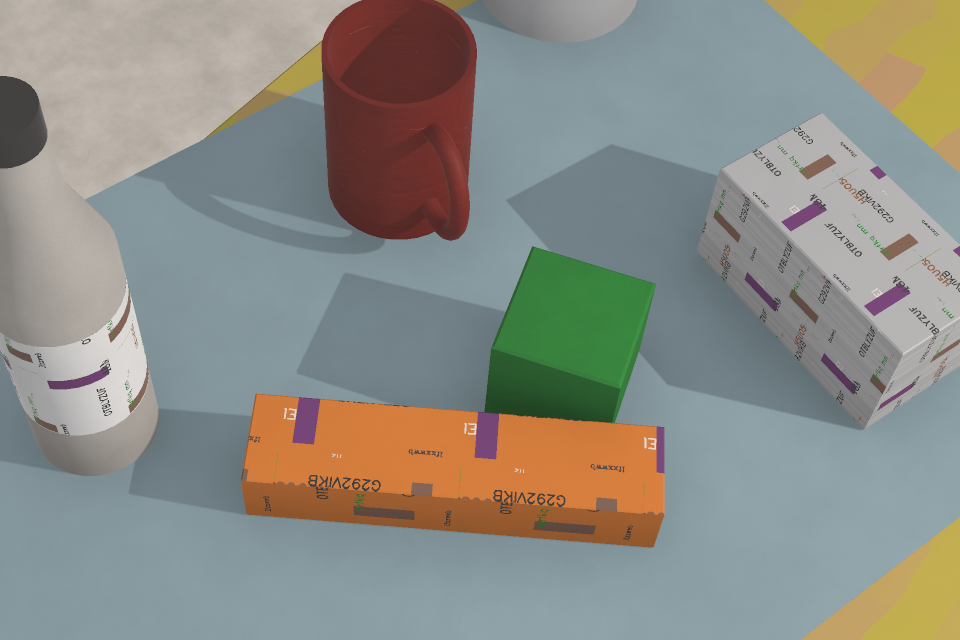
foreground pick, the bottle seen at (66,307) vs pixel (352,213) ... the bottle seen at (66,307)
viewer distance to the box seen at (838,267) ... 0.74 m
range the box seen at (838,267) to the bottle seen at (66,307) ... 0.36 m
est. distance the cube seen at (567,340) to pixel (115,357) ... 0.20 m
